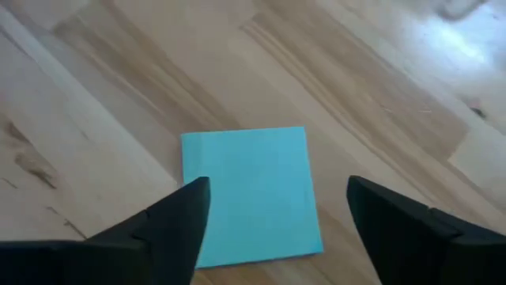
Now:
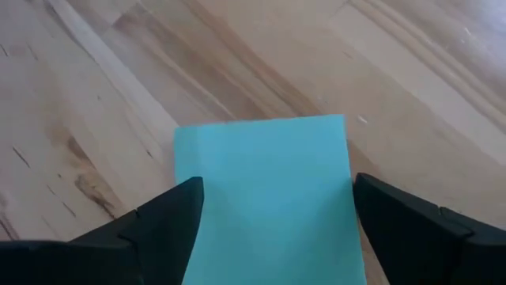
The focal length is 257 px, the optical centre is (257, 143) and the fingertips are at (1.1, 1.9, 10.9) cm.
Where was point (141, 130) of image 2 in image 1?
[78, 118]
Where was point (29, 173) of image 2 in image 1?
out of view
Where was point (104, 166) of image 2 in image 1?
[43, 146]
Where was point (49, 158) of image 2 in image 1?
out of view
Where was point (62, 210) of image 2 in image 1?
[4, 184]
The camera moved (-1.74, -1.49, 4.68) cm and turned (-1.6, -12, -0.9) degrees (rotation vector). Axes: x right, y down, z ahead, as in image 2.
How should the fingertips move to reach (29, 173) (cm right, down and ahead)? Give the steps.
Same point in image 1: out of view, so can't triangulate
Depth ≈ 12.0 cm
Right of the camera ≈ -10.8 cm
Down from the camera ≈ 1.4 cm
Offset = (right, down, depth) − fingertips = (-10.8, 1.4, 12.0) − (1.1, 1.9, 10.9) = (-11.9, -0.5, 1.1) cm
Between the fingers? no
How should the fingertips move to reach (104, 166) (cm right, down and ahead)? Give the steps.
Same point in image 1: (43, 146)
Lens distortion: small
With the camera's turn undone = (43, 146) rotated by (1.6, 12, 0.9) degrees = (122, 136)
Parallax in y = 136 − 166 = -30 px
Pixels from centre = 136 − 143 = -7 px
Depth = (focal length × move down − pixels from centre × move ahead) / parallax = (257 × (-1.49) − (-7) × 4.68) / (-30) = (-382.93 − (-32.76)) / (-30) = -350.17 / (-30) = 11.7 cm
Right of the camera = (x − centre x) × depth / focal length = (104 − 257) × 11.7 / 257 = -7.0 cm
Down from the camera = (y − centre y) × depth / focal length = (166 − 143) × 11.7 / 257 = 1.0 cm
Offset = (right, down, depth) − fingertips = (-7.0, 1.0, 11.7) − (1.1, 1.9, 10.9) = (-8.1, -0.9, 0.8) cm
Between the fingers? no
